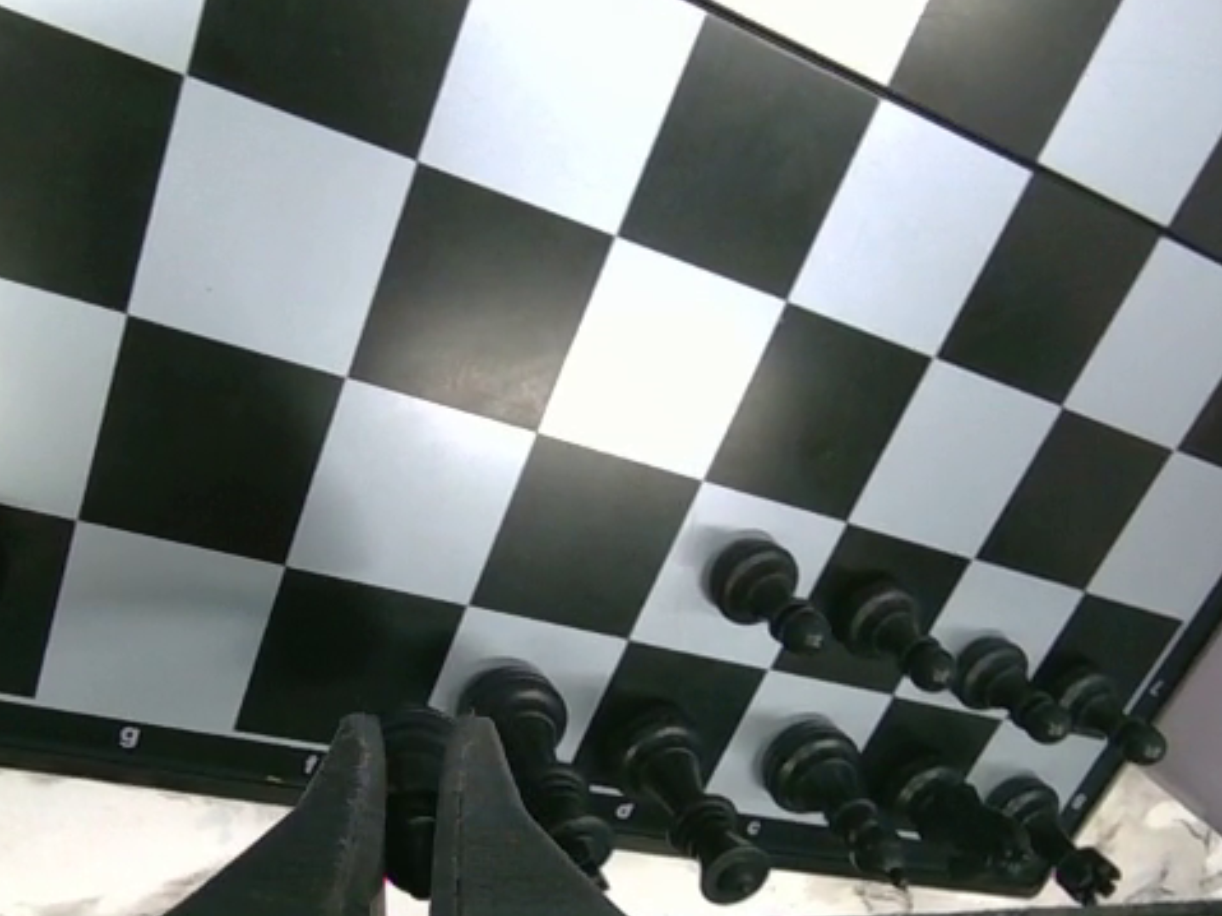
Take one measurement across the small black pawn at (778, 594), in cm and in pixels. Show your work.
Actual size ≈ 2.2 cm
Endpoints: (716, 562), (829, 621)
Apparent size = √((829 - 716)² + (621 - 562)²) = 127 px
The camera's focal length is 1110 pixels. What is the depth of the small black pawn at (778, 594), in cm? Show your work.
Distance from the camera = focal length · actual size / apparent size = 1110 · 2.2 / 127 = 19.2 cm
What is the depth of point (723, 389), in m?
0.178
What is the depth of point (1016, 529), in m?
0.209
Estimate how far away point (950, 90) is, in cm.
16.4
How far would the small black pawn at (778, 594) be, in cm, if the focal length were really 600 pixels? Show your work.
Distance from the camera = focal length · actual size / apparent size = 600 · 2.2 / 127 = 10.4 cm
